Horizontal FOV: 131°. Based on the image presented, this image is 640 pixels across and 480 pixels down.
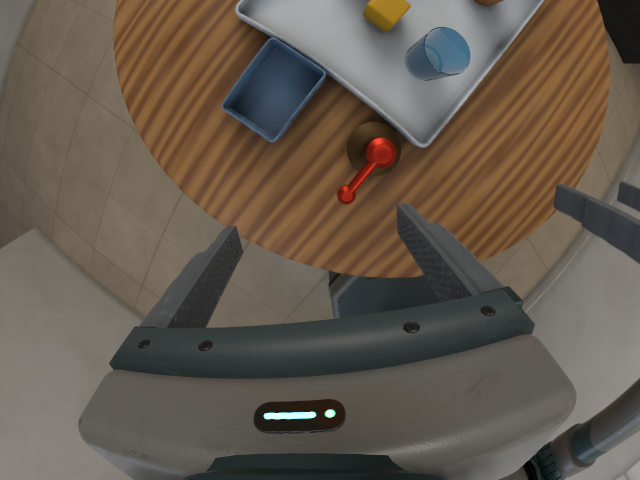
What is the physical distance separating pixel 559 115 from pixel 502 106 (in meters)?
0.17

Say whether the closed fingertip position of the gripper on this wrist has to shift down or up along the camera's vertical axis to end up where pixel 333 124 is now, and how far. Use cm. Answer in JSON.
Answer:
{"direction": "up", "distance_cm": 17.5}

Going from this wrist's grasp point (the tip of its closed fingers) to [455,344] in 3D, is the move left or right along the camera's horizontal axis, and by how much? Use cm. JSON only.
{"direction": "right", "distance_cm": 3.6}

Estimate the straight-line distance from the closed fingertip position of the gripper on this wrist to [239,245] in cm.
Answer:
6.1

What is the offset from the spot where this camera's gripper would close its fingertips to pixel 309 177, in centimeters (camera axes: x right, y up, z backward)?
(-1.5, 9.5, -24.5)

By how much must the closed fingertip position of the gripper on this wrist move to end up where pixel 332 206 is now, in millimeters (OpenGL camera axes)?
(23, 49, -266)

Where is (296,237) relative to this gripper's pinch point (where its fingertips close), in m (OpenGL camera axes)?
(-0.040, -0.004, -0.289)

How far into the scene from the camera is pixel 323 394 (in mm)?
54

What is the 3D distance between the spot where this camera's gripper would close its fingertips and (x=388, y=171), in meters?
0.28

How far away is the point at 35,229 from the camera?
1.22m

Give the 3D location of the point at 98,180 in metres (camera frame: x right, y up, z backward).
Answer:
(-1.184, 0.318, -1.139)

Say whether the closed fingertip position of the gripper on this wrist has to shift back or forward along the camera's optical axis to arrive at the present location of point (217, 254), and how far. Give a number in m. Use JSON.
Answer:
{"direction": "back", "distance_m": 0.044}

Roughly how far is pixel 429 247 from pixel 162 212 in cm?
137.7

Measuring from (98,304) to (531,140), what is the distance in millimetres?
2092

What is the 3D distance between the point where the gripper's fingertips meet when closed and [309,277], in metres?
1.18

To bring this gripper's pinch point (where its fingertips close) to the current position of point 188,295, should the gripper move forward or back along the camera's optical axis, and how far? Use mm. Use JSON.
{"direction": "back", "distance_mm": 86}

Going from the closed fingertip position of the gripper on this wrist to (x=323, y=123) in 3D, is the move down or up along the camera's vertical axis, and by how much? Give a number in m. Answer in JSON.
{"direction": "up", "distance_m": 0.177}

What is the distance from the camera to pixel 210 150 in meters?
0.43

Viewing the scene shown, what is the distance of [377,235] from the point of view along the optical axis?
49.7 centimetres

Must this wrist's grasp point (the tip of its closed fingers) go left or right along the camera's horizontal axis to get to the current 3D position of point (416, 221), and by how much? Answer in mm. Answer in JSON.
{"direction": "right", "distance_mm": 62}
